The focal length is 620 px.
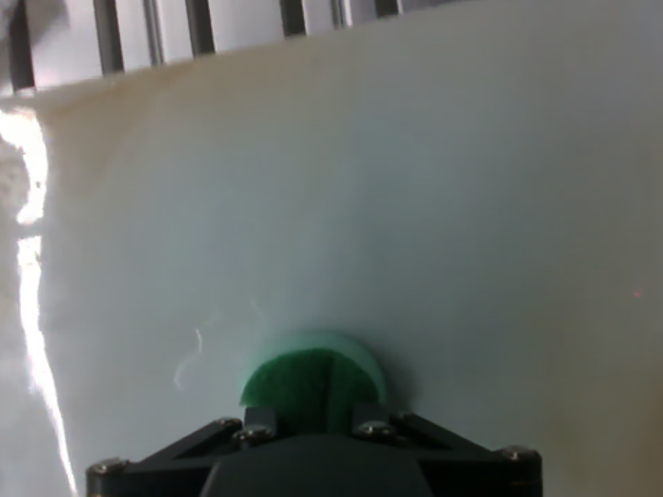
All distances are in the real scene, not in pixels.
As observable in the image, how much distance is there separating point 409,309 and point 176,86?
0.459 feet

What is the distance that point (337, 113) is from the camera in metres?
0.268

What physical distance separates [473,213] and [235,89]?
0.115m

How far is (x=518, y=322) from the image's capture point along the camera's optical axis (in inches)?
10.48

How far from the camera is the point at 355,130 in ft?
0.878

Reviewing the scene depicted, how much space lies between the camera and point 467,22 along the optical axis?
0.871 ft

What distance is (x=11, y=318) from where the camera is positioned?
0.897 feet

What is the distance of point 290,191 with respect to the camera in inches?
10.58

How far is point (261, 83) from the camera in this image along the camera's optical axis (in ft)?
0.882

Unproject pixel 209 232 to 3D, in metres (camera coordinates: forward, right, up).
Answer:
(0.270, -0.053, 0.007)

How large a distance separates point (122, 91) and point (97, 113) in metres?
0.015

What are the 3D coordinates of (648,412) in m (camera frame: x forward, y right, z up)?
(0.265, 0.133, -0.069)

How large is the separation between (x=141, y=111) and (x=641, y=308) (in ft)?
0.751

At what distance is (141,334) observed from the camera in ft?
0.891

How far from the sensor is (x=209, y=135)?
0.270m

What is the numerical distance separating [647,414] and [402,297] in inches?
4.44

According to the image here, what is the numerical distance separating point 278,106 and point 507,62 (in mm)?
99

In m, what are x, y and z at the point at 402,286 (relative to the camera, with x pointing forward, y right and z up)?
(0.268, 0.031, -0.016)
